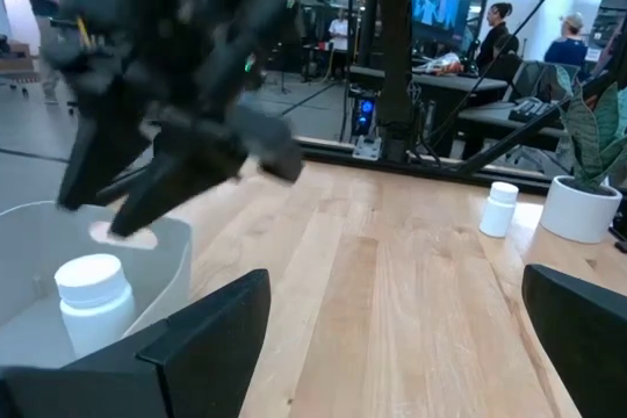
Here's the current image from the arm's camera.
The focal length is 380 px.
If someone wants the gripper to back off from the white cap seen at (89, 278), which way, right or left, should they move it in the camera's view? right
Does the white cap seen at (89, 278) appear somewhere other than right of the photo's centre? yes
